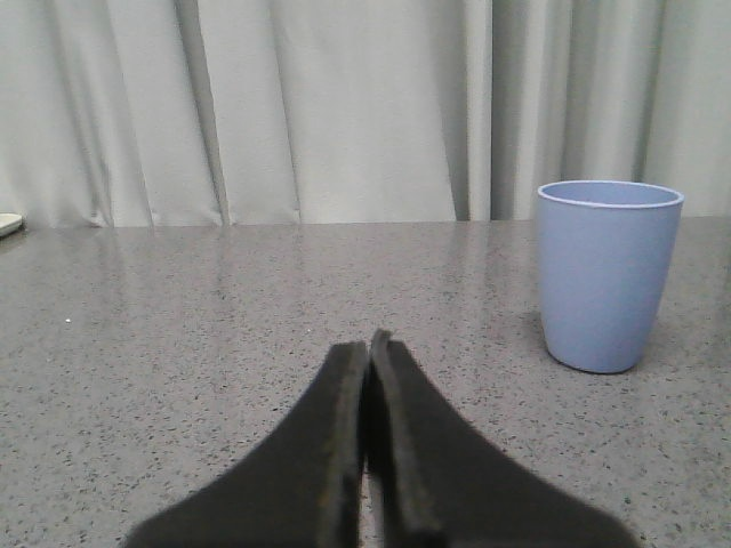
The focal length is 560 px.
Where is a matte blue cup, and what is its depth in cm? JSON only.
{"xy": [605, 231], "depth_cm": 29.7}
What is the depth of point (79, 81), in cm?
63.5
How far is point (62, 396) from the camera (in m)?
0.320
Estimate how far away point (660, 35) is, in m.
0.663
